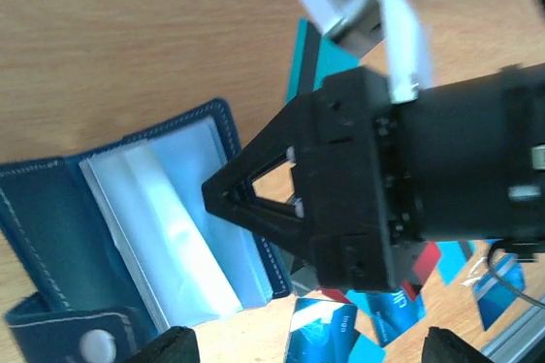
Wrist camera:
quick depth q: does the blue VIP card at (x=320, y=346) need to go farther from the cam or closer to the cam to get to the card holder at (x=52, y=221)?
closer
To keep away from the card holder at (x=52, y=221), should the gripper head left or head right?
right
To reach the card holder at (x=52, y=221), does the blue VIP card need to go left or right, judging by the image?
left
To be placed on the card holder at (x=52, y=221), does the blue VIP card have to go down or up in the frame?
up
